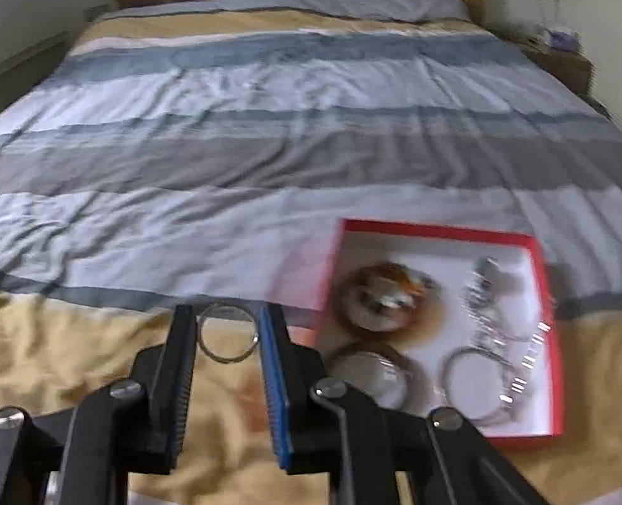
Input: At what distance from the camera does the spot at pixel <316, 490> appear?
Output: 23.3 centimetres or so.
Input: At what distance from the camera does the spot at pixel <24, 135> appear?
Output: 68.5 centimetres or so.
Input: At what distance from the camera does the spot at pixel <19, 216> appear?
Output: 45.8 centimetres or so.
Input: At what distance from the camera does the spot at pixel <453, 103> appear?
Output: 66.7 centimetres or so.
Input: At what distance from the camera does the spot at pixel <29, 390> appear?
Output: 25.7 centimetres or so.
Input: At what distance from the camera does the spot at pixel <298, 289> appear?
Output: 36.5 centimetres or so.
